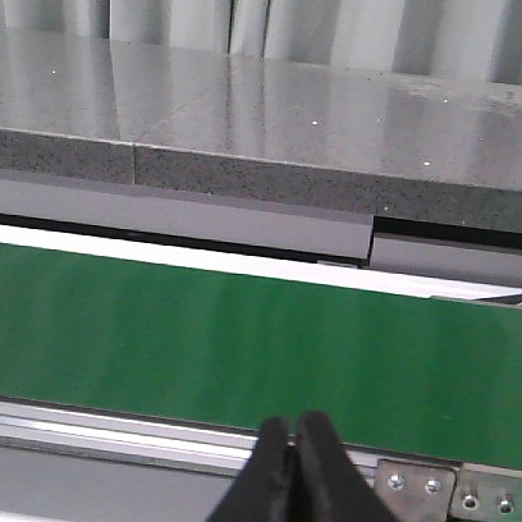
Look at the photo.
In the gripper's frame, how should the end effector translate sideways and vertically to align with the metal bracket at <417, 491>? 5.2 cm to the right, then 10.8 cm down
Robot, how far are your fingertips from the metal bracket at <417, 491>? 17.7 cm
